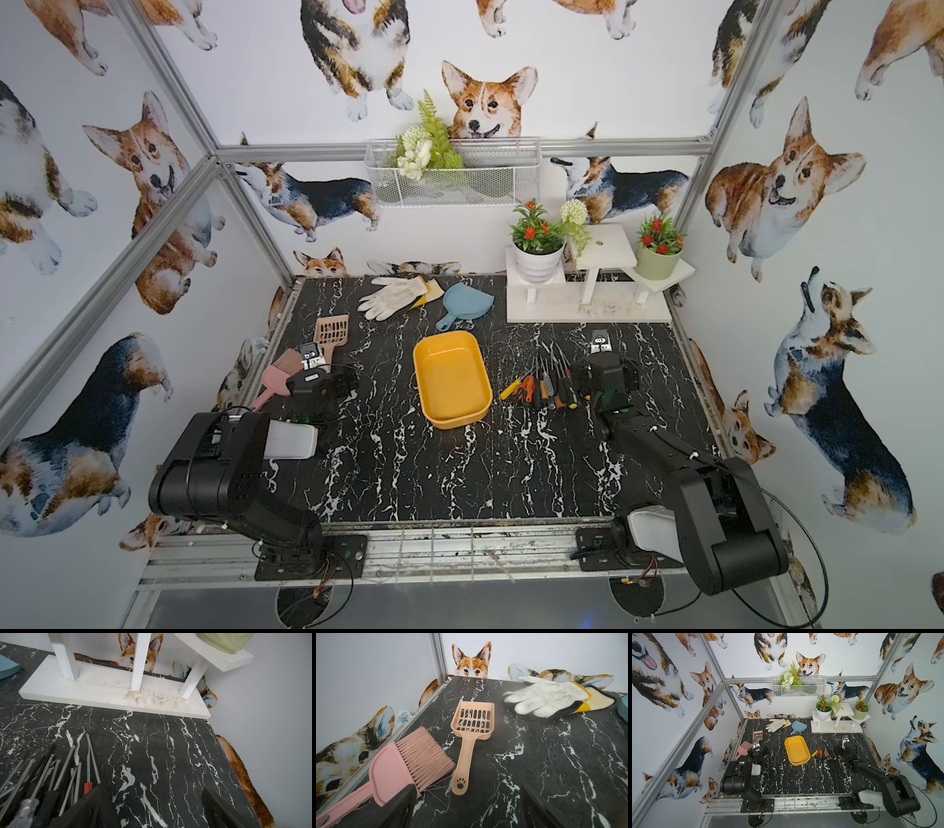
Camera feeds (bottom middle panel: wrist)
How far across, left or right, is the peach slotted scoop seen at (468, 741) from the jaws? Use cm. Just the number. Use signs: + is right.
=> -0.3
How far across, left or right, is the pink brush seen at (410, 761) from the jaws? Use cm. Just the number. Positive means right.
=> -10.2
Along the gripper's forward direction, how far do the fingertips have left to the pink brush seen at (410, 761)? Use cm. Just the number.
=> 8.2
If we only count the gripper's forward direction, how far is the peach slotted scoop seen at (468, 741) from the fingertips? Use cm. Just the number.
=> 10.1
